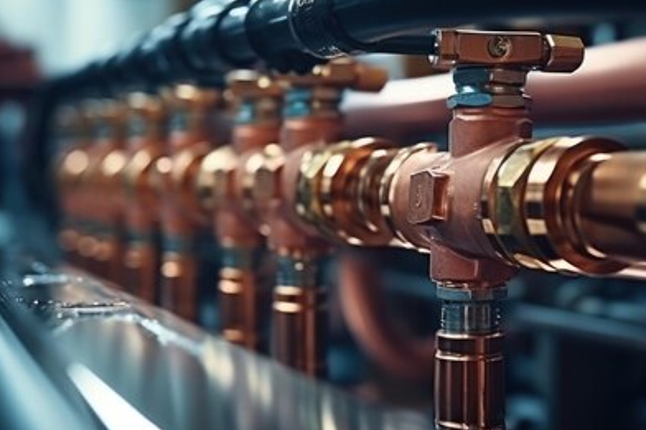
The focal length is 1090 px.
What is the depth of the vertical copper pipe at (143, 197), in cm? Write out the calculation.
Opposite edges: (148, 93), (136, 296)
Physical span ≈ 17.3 cm
Span in pixels = √((148 − 136)² + (296 − 93)²) = 203 px
Depth = focal length × physical span / span in pixels = 1090 × 17.3 / 203 = 92.9 cm
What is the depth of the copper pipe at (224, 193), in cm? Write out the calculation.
Opposite edges: (254, 70), (224, 338)
Physical span ≈ 16.8 cm
Span in pixels = √((254 − 224)² + (338 − 70)²) = 270 px
Depth = focal length × physical span / span in pixels = 1090 × 16.8 / 270 = 67.8 cm
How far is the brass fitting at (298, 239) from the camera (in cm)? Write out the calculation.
Opposite edges: (342, 59), (274, 359)
Physical span ≈ 16.7 cm
Span in pixels = √((342 − 274)² + (359 − 59)²) = 308 px
Depth = focal length × physical span / span in pixels = 1090 × 16.7 / 308 = 59.1 cm
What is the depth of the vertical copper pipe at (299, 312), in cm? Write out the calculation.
Opposite edges: (297, 250), (297, 370)
Physical span ≈ 6.7 cm
Span in pixels = 370 − 250 = 120 px
Depth = focal length × physical span / span in pixels = 1090 × 6.7 / 120 = 60.9 cm
